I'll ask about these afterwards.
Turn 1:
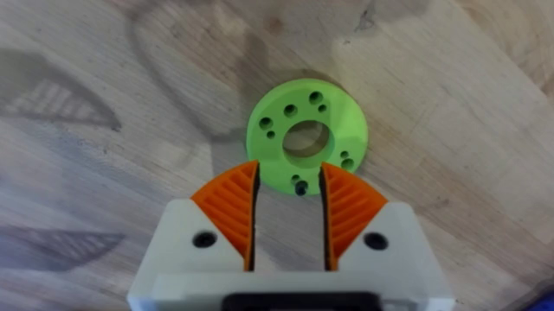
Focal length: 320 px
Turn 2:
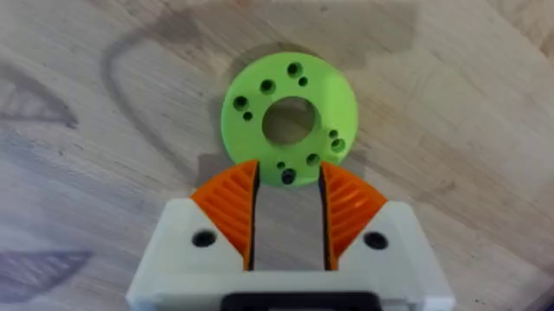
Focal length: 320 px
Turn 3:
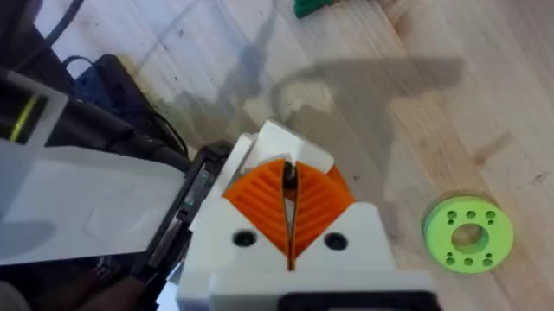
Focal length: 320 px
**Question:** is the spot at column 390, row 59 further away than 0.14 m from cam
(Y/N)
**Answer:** Y

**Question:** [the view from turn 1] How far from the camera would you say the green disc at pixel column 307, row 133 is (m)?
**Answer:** About 0.243 m

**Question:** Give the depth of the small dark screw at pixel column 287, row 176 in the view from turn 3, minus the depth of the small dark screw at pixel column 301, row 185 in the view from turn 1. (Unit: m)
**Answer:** -0.079 m

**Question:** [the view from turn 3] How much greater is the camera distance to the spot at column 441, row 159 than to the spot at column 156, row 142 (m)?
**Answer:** About 0.128 m

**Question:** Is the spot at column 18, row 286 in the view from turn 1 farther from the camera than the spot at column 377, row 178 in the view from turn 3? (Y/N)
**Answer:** N

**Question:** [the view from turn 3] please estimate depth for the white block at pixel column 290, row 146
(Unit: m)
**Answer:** About 0.204 m

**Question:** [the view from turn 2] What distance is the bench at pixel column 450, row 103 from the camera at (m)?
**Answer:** About 0.232 m

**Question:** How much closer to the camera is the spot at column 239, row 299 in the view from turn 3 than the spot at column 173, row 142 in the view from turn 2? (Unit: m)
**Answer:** 0.124 m

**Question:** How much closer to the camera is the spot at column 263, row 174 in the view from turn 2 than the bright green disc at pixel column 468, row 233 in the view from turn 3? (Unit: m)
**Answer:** 0.157 m

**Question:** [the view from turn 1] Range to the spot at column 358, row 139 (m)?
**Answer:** About 0.229 m

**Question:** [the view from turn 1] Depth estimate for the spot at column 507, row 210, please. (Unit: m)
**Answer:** About 0.297 m

